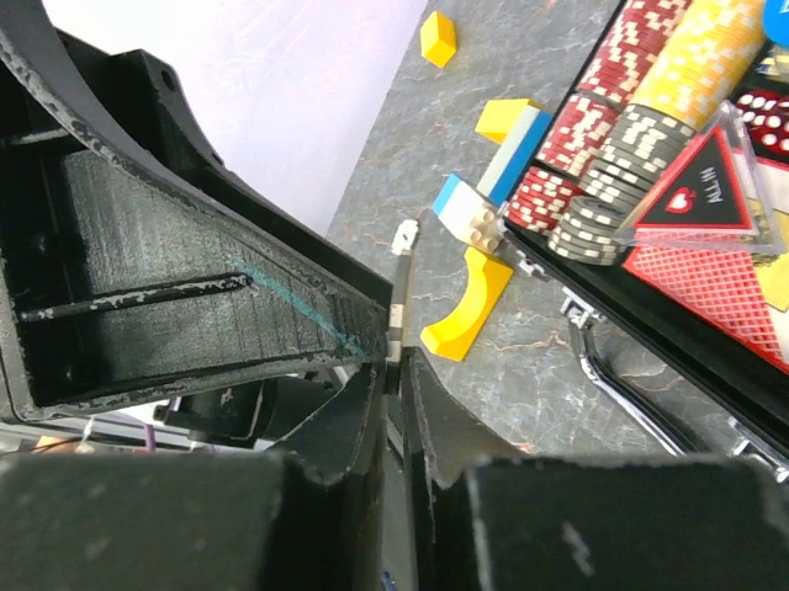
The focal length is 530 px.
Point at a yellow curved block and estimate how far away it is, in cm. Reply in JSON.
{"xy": [450, 335], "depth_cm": 36.8}
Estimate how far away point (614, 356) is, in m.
0.271
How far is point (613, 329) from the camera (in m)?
0.277
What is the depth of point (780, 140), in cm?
20.6
